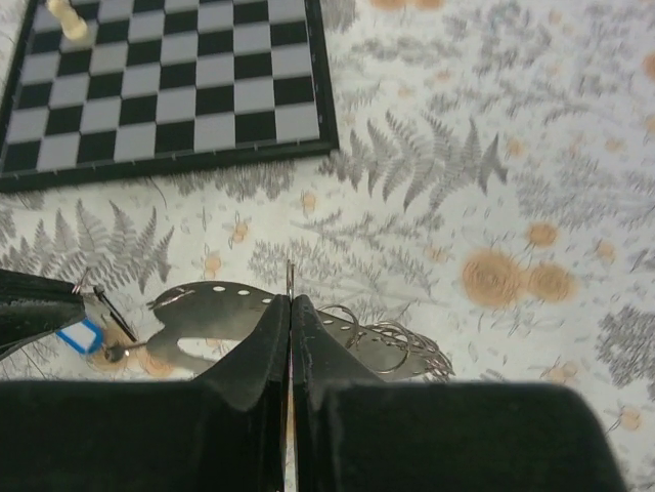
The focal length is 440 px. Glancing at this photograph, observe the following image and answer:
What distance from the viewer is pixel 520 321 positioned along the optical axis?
0.32 metres

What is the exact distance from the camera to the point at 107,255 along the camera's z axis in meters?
0.35

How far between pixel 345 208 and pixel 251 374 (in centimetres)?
28.8

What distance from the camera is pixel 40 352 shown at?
320 mm

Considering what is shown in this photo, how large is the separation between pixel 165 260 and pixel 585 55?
41.6cm

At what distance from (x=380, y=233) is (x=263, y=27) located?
0.24m

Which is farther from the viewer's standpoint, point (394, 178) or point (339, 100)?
point (339, 100)

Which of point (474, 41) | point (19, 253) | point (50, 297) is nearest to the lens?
point (50, 297)

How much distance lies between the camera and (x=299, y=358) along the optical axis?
0.303 ft

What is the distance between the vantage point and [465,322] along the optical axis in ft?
1.06

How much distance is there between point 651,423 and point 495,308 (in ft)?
0.37

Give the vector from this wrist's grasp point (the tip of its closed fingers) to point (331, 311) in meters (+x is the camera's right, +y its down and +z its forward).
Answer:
(0.014, 0.028, 0.180)

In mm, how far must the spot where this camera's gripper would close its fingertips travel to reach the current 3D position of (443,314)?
204

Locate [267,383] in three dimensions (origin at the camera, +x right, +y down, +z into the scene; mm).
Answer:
(-11, 24, 77)

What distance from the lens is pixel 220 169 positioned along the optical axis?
1.255 feet

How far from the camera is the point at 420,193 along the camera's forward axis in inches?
14.45

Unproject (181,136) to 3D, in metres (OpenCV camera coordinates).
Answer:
(-0.126, -0.094, 0.374)

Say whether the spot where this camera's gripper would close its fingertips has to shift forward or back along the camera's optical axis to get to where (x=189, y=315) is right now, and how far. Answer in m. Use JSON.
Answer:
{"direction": "forward", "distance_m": 0.182}

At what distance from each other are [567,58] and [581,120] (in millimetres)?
70

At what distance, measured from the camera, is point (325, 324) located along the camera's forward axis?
32.4 cm

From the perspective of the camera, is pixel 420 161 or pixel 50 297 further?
pixel 420 161

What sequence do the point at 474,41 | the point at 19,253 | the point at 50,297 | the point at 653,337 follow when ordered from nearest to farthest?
the point at 50,297
the point at 653,337
the point at 19,253
the point at 474,41

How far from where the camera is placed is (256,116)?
0.38 m

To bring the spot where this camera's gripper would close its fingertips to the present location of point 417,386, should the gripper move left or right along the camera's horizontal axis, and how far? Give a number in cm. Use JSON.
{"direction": "right", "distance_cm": 1.9}

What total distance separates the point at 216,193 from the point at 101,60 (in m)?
0.19

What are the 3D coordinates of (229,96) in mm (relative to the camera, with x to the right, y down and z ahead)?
(-87, -133, 389)

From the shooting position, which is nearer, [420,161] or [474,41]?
[420,161]
